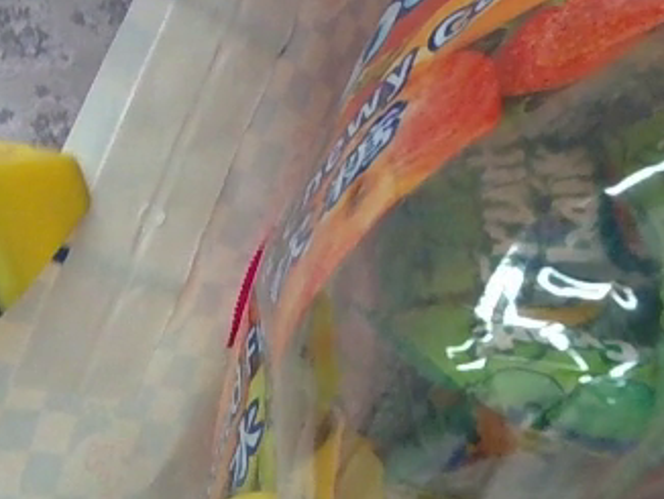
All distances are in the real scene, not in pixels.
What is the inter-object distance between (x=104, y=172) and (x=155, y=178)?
0.02m

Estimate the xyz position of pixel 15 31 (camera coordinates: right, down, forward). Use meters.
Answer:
(-0.221, -0.152, 0.544)

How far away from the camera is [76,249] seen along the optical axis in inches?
8.41

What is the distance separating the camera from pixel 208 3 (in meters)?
0.22

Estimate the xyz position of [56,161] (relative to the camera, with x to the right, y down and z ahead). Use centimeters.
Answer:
(-6.7, -2.1, 19.2)

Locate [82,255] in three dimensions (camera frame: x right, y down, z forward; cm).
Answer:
(-6.8, 0.2, 21.5)

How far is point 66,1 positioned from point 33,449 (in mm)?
435

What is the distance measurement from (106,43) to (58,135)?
0.08 metres

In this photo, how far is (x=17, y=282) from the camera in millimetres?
181

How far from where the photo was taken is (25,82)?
0.57 m

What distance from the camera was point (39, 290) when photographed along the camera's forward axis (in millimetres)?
209

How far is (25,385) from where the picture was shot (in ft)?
0.69

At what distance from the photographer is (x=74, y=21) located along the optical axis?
1.881 ft

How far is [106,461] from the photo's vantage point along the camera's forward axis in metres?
0.22

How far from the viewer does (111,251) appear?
222 millimetres
